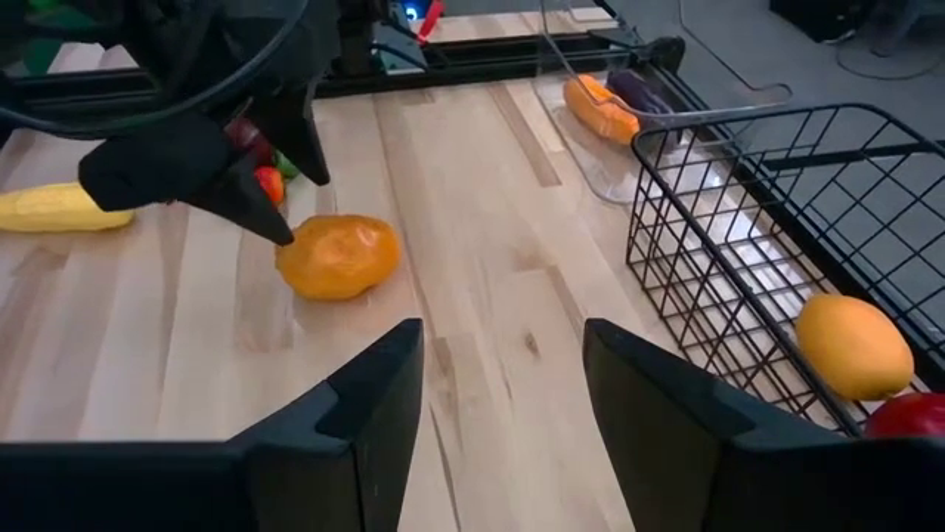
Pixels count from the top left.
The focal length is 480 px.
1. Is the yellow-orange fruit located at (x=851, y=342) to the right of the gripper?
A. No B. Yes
B
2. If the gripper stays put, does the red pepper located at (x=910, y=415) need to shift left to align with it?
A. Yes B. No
A
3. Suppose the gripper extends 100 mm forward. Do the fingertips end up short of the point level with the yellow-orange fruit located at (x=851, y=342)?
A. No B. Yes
B
